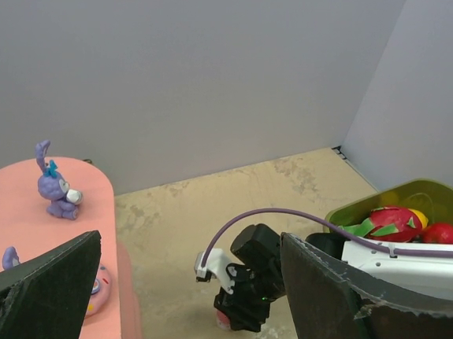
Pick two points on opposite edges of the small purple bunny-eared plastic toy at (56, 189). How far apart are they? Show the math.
Physical span ≈ 8.4 cm
Edge pixels: (35, 155), (74, 219)
Span in pixels = √((74 − 35)² + (219 − 155)²) = 75 px
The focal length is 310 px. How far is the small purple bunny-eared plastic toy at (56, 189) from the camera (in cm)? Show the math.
Depth = focal length × physical span ÷ span in pixels = 310 × 8.4 ÷ 75 = 34.7 cm
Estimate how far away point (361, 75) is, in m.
0.903
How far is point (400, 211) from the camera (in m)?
0.670
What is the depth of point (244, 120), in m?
0.862
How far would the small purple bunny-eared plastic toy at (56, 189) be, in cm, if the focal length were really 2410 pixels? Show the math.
Depth = focal length × physical span ÷ span in pixels = 2410 × 8.4 ÷ 75 = 269.9 cm
